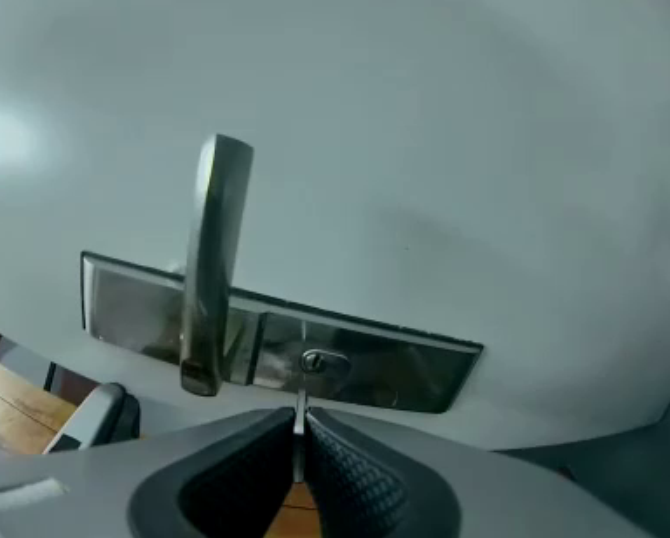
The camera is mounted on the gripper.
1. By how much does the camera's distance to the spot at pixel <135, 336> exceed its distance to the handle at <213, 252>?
7.1 centimeters
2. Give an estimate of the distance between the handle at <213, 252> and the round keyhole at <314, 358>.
12.0 centimeters
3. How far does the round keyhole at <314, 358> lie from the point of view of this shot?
18.6 centimeters
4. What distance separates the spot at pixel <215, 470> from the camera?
5.5 centimeters
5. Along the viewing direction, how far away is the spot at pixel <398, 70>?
14.5 centimeters
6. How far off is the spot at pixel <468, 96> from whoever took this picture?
15.1 centimeters
